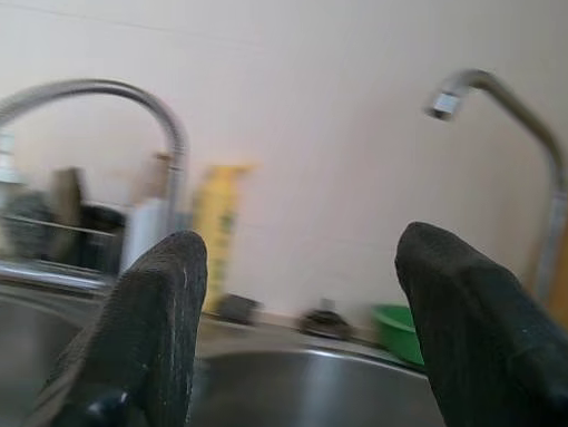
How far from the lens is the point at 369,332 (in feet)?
1.91

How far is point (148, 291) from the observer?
6.7 centimetres

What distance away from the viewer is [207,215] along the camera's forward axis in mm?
578

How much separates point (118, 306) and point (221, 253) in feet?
1.74

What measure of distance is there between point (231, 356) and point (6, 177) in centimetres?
36.7

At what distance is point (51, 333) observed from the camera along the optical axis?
491mm

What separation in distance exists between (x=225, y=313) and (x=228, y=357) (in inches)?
4.03

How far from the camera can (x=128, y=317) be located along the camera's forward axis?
0.06 metres

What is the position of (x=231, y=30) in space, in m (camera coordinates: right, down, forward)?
(-0.073, -0.250, 0.614)

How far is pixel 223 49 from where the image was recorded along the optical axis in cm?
61.3

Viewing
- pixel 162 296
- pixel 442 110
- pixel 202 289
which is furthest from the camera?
pixel 442 110

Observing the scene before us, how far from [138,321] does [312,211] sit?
0.57 metres

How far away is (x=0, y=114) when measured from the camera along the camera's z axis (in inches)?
15.39

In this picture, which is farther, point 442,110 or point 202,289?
point 442,110

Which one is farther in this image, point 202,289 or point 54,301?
point 54,301

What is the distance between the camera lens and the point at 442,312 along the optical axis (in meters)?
0.08

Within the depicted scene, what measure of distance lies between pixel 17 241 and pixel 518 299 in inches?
23.91

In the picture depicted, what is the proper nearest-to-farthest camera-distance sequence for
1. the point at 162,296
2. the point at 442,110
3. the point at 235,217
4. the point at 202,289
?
the point at 162,296 → the point at 202,289 → the point at 442,110 → the point at 235,217

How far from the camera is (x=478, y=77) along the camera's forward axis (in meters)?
0.49

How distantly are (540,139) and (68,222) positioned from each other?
1.855 feet

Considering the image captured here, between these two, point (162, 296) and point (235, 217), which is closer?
point (162, 296)

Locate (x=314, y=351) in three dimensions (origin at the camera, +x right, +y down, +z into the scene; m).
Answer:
(0.035, 0.159, 0.521)

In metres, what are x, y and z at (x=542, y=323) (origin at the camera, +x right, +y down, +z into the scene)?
(0.035, 0.015, 0.063)
